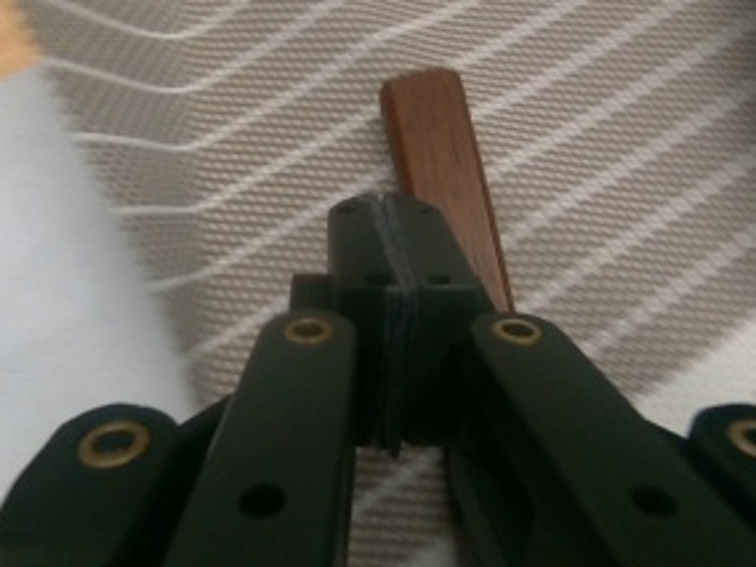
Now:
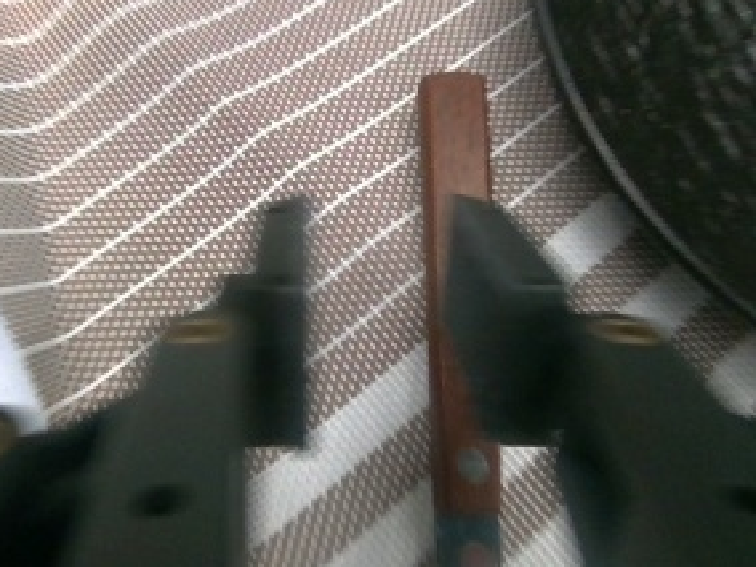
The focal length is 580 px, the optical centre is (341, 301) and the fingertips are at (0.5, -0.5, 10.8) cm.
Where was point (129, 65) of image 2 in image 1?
[311, 16]
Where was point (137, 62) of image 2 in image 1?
[321, 15]
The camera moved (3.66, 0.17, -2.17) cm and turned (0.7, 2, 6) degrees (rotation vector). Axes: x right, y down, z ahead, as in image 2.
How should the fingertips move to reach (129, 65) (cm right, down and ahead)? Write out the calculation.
Same point in image 1: (311, 16)
Lens distortion: small
With the camera's turn undone = (311, 16) rotated by (-0.7, -2, -6) degrees = (262, 30)
Disparity in x = 262 - 129 = 133 px
Pixels from centre = 262 - 341 = -79 px
Depth = (focal length × move right - pixels from centre × move ahead) / disparity = (580 × 3.66 - (-79) × (-2.17)) / 133 = (2122.8 - 171.43) / 133 = 1951.37 / 133 = 14.7 cm
Right of the camera = (x - centre x) × depth / focal length = (129 - 341) × 14.7 / 580 = -5.4 cm
Down from the camera = (y - centre y) × depth / focal length = (65 - 301) × 14.7 / 580 = -6.0 cm
Offset = (right, down, depth) - fingertips = (-5.4, -6.0, 14.7) - (0.5, -0.5, 10.8) = (-5.9, -5.5, 3.9) cm
Would the fingertips close on that exact spot? no
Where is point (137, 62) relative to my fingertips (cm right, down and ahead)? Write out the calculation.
Same point in image 1: (321, 15)
Lens distortion: small
With the camera's turn undone = (321, 15) rotated by (-0.7, -2, -6) degrees = (272, 28)
Disparity in x = 272 - 137 = 135 px
Pixels from centre = 272 - 341 = -69 px
Depth = (focal length × move right - pixels from centre × move ahead) / disparity = (580 × 3.66 - (-69) × (-2.17)) / 135 = (2122.8 - 149.73) / 135 = 1973.07 / 135 = 14.6 cm
Right of the camera = (x - centre x) × depth / focal length = (137 - 341) × 14.6 / 580 = -5.1 cm
Down from the camera = (y - centre y) × depth / focal length = (62 - 301) × 14.6 / 580 = -6.0 cm
Offset = (right, down, depth) - fingertips = (-5.1, -6.0, 14.6) - (0.5, -0.5, 10.8) = (-5.6, -5.5, 3.8) cm
Would the fingertips close on that exact spot? no
